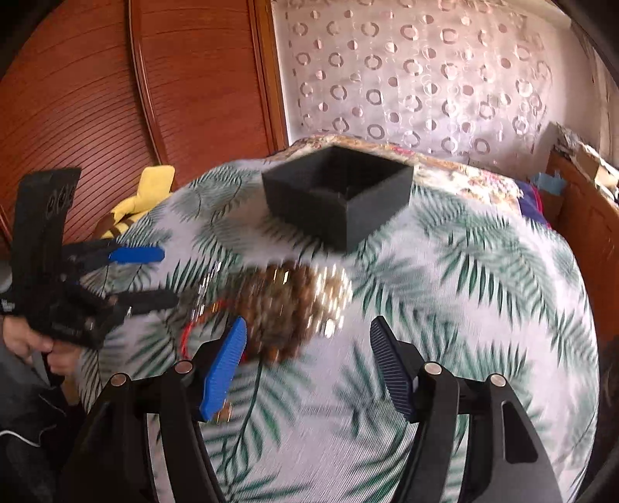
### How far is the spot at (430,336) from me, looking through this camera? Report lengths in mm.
The spot at (430,336) has a depth from the camera of 155 millimeters.

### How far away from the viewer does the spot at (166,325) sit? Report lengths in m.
The spot at (166,325) has a depth from the camera of 0.187 meters.

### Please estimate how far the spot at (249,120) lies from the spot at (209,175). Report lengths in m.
The straight-line distance between the spot at (249,120) and the spot at (209,175) is 0.893 meters.

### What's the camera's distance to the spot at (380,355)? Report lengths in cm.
The z-distance from the camera to the spot at (380,355) is 9.8 centimeters.

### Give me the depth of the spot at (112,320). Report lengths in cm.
The spot at (112,320) appears at a camera distance of 10.5 centimeters.

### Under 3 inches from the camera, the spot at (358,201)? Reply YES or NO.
NO

